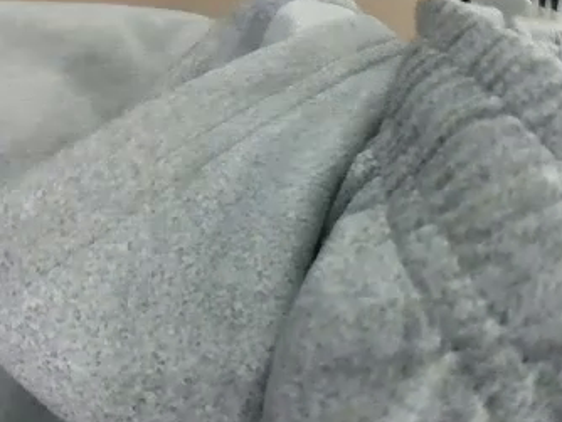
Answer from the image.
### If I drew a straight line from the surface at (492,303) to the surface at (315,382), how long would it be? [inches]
Close to 0.9 inches.

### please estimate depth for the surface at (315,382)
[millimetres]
Close to 75 millimetres.

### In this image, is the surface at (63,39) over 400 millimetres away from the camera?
no

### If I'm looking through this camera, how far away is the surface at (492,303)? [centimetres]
About 7.2 centimetres.

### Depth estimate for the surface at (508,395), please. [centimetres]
It's roughly 6.8 centimetres from the lens.

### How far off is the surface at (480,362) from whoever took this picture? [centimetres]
The camera is 7.0 centimetres from the surface at (480,362).

